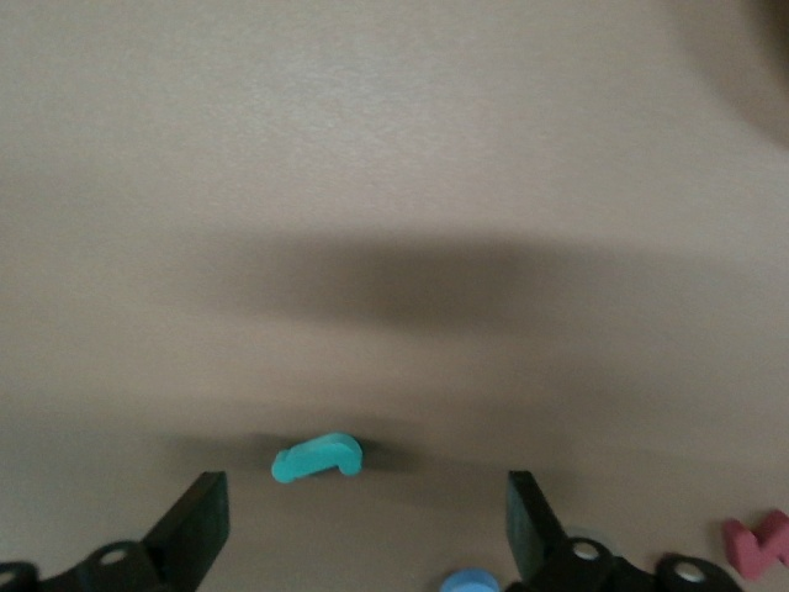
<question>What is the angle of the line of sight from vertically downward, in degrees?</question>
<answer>12°</answer>
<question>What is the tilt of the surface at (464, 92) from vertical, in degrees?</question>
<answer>90°</answer>
